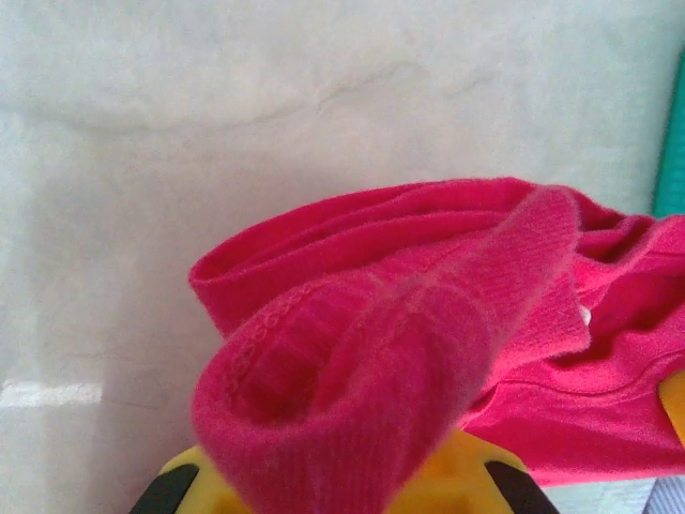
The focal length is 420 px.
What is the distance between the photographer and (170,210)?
0.199 m

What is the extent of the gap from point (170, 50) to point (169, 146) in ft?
0.134

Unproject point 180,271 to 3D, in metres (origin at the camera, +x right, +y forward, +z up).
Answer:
(-0.078, 0.209, -0.006)

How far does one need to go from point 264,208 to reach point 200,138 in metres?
0.046

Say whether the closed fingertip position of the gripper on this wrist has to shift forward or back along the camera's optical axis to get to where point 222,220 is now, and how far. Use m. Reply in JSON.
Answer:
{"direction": "forward", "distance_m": 0.119}

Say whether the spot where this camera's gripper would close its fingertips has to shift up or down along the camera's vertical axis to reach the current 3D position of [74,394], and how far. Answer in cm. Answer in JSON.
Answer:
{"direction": "down", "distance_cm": 3.0}

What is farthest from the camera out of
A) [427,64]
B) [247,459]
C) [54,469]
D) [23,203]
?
[427,64]

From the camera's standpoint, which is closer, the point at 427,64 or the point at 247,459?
the point at 247,459

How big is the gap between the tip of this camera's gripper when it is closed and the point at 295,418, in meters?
0.017

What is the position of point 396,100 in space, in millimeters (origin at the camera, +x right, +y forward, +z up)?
(35, 242, 91)

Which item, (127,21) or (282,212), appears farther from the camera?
(282,212)

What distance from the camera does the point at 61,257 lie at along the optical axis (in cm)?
18.4

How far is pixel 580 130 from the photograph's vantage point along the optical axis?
32.3 cm

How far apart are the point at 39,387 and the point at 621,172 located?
17.42 inches

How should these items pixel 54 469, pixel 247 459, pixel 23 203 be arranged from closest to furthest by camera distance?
pixel 247 459 < pixel 23 203 < pixel 54 469

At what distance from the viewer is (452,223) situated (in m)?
0.106

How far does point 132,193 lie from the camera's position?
190mm

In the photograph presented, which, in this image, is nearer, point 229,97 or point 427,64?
point 229,97

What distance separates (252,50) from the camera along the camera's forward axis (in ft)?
0.652

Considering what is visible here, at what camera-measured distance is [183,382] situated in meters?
0.224

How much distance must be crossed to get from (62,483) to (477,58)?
331 mm

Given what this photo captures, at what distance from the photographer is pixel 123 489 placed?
22.3 cm

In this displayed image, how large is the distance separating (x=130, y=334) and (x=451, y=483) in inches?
7.42

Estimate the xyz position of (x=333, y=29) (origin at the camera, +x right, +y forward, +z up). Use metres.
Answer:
(-0.002, 0.214, 0.117)

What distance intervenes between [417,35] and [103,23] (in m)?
0.160

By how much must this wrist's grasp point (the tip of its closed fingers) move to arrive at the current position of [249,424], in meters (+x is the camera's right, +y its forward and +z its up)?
(-0.016, -0.018, 0.005)

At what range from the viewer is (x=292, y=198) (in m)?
0.227
